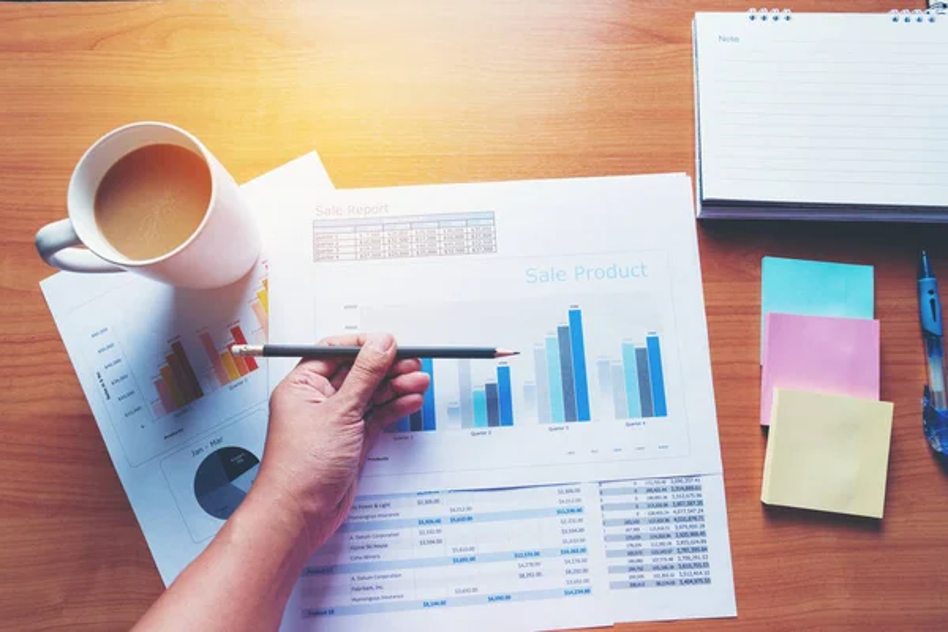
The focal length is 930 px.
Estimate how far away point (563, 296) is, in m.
0.619
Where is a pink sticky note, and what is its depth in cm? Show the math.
Position in the image: (819, 357)
Endpoints: (763, 361), (877, 353)
Span in the image = √((877 − 763)² + (361 − 353)²) = 114 px
Actual span ≈ 7.5 cm
Distance = focal length × actual span ÷ span in the image = 930 × 7.5 ÷ 114 = 61.2 cm
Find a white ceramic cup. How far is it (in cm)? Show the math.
Position in the image: (184, 261)
Endpoints: (67, 204), (259, 237)
Span in the image = √((259 − 67)² + (237 − 204)²) = 195 px
Actual span ≈ 11.8 cm
Distance = focal length × actual span ÷ span in the image = 930 × 11.8 ÷ 195 = 56.3 cm
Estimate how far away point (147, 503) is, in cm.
60.6
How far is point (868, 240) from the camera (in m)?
0.626
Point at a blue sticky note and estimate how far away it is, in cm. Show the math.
Position in the image: (816, 289)
Endpoints: (760, 288), (874, 291)
Span in the image = √((874 − 760)² + (291 − 288)²) = 114 px
Actual span ≈ 7.5 cm
Distance = focal length × actual span ÷ span in the image = 930 × 7.5 ÷ 114 = 61.2 cm
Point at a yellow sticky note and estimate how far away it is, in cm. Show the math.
Position in the image: (827, 452)
Endpoints: (768, 440), (887, 466)
Span in the image = √((887 − 768)² + (466 − 440)²) = 122 px
Actual span ≈ 7.8 cm
Distance = focal length × actual span ÷ span in the image = 930 × 7.8 ÷ 122 = 59.5 cm
